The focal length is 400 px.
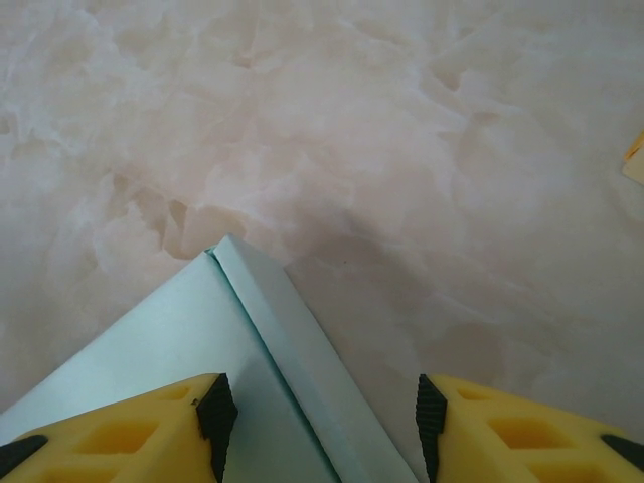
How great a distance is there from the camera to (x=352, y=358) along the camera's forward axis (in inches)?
5.05

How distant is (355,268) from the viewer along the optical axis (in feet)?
0.442

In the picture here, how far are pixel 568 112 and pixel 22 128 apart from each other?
25.1 cm

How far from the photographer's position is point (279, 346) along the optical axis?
95 mm

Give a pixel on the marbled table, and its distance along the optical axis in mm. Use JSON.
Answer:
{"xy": [423, 152], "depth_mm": 136}

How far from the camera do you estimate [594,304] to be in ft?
0.364

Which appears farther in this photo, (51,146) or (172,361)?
(51,146)

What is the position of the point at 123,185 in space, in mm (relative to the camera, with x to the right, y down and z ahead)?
(-89, -27, 176)

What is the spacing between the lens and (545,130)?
12.5 cm

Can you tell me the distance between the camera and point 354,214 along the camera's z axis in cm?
13.9

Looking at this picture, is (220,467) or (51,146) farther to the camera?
(51,146)

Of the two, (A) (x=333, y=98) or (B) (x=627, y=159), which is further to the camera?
(A) (x=333, y=98)

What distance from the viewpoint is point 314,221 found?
0.143 m

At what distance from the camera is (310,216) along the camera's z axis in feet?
0.473

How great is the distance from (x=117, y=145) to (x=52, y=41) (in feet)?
0.297

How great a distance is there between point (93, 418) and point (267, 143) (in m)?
0.114

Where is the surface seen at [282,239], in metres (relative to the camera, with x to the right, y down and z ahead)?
(-0.015, -0.002, 0.146)

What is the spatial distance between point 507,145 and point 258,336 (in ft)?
0.324
